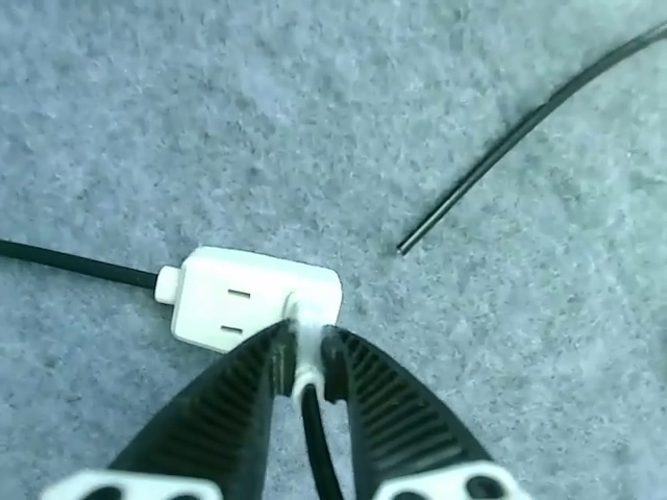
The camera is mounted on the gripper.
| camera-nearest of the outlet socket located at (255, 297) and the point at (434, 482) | The point at (434, 482) |
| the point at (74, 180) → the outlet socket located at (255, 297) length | 6.6 centimeters |
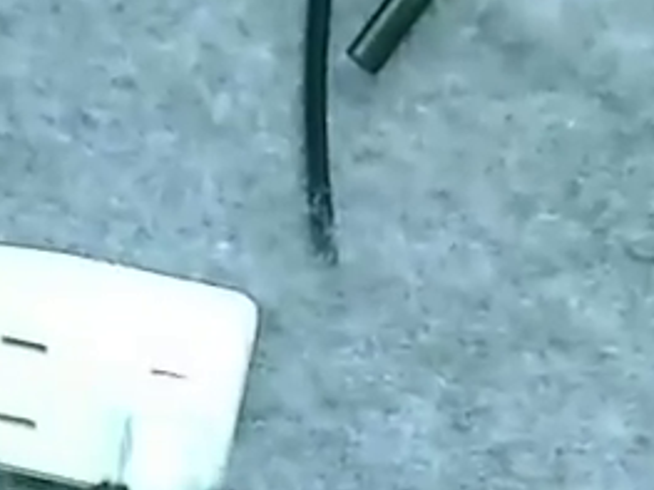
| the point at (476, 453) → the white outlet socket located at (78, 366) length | 6.4 centimeters |
